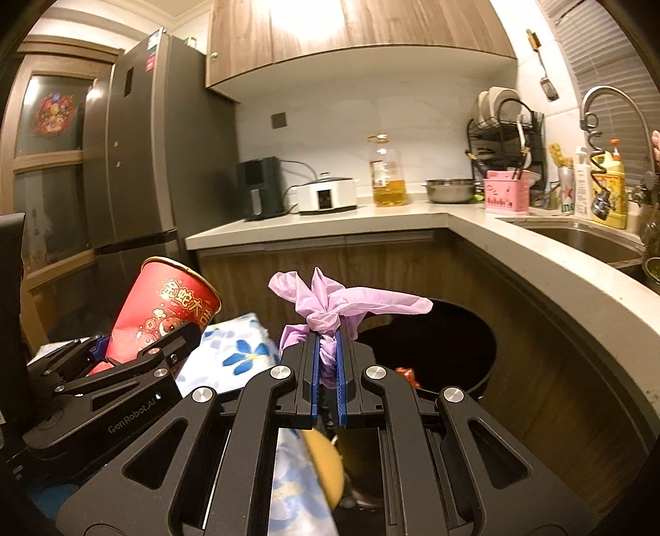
> Distance of the point at (330, 305) relative to the black trash bin at (466, 351) in cm? Digits only.
28.9
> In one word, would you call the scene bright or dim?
Bright
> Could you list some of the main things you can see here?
Gripper, tied purple bag, red cup, fridge, counter, sink
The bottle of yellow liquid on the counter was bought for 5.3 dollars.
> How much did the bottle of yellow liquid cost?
The bottle of yellow liquid cost 5.3 dollars.
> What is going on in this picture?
In a kitchen, a black gripper holds a knotted light purple bag near a dark round bin, with another gripper and a red cup at the left.
> From the camera, how far is point (227, 263) in cm? Digits only.
92.1
